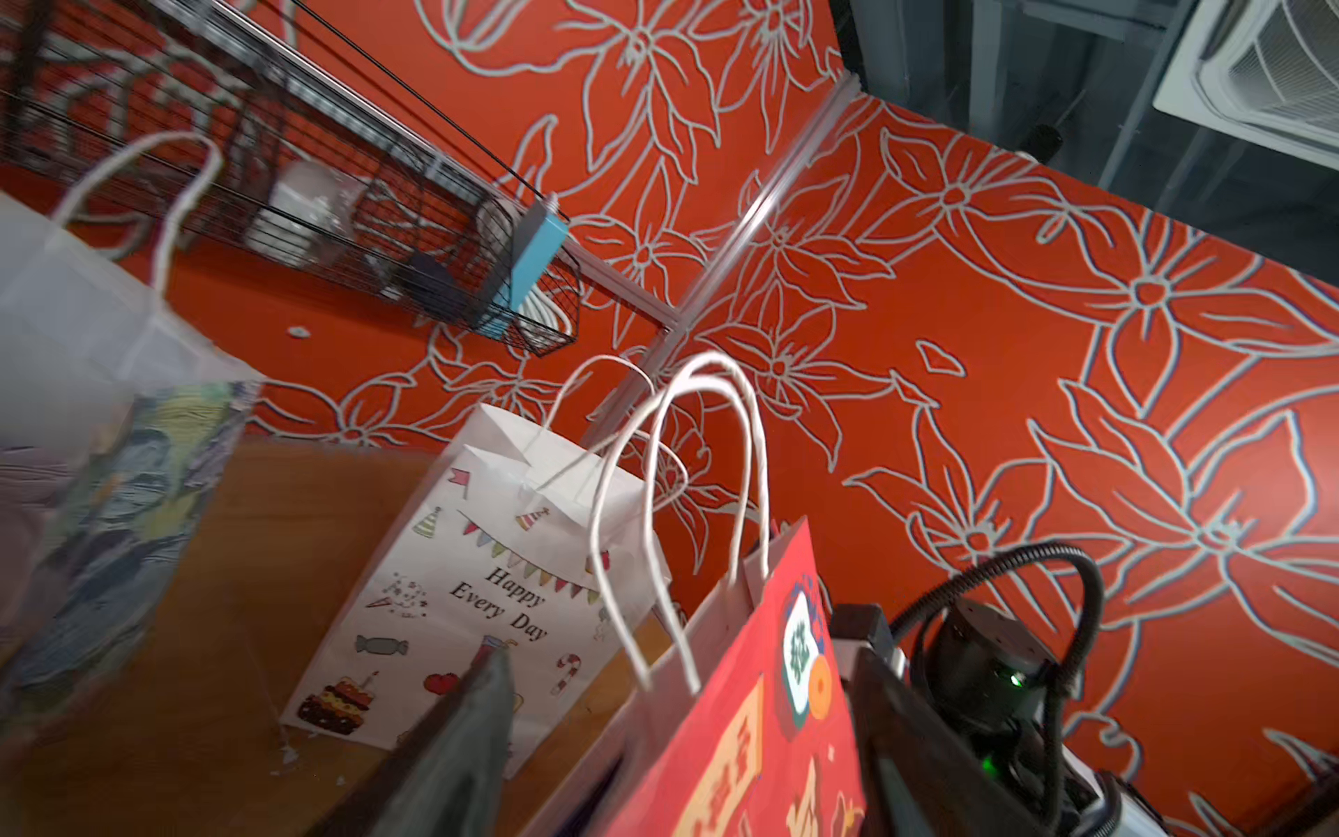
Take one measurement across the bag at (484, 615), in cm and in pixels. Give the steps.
True size ~ 21.4 cm
Endpoints: (377, 551), (591, 680)
Apparent size = sqrt((591 - 377)**2 + (680 - 551)**2) = 250 px
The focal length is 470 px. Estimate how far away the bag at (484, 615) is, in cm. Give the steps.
Depth = focal length * true size / apparent size = 470 * 21.4 / 250 = 40.2 cm
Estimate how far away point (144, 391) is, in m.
0.23
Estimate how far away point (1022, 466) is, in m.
0.66
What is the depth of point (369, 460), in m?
0.67
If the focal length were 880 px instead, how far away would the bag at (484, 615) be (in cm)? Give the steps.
Depth = focal length * true size / apparent size = 880 * 21.4 / 250 = 75.3 cm
